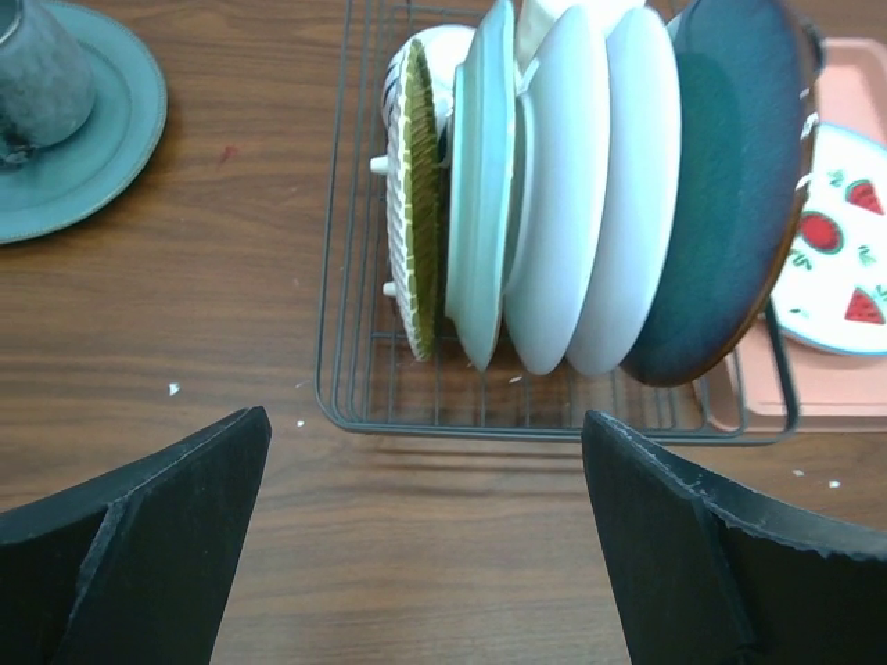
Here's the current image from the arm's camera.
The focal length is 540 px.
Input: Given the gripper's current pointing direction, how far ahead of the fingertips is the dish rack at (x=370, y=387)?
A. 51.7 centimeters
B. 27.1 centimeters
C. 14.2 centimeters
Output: C
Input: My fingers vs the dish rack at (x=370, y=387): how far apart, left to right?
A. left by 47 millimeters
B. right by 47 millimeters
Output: A
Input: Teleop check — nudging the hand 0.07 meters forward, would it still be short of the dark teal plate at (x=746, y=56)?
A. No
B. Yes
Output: B
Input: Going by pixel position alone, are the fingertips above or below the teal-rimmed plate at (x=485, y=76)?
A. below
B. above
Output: A
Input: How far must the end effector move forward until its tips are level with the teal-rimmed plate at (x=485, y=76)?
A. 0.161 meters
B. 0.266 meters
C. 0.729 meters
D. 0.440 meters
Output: A
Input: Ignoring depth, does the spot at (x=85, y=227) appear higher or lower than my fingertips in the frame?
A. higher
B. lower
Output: A
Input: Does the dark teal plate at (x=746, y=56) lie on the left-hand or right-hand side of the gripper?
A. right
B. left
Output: A
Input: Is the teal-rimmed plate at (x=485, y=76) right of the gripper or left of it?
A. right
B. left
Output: A
